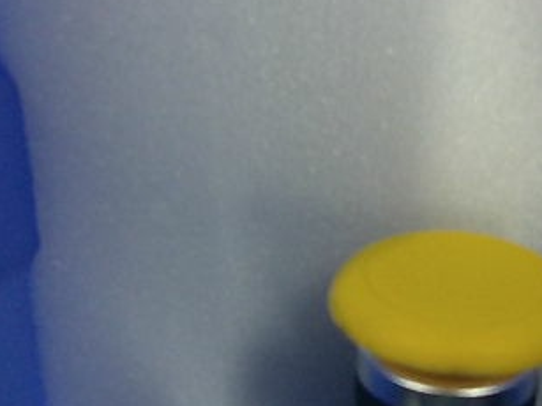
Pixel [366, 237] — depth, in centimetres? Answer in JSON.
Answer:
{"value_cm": 14.6}
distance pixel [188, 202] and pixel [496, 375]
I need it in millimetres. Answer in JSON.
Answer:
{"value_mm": 63}
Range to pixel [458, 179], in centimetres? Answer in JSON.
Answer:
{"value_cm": 14.0}
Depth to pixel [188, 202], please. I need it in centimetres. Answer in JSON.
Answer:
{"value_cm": 14.9}
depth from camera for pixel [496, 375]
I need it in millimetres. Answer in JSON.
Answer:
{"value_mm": 116}
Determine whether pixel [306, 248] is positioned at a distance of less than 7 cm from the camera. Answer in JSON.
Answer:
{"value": false}
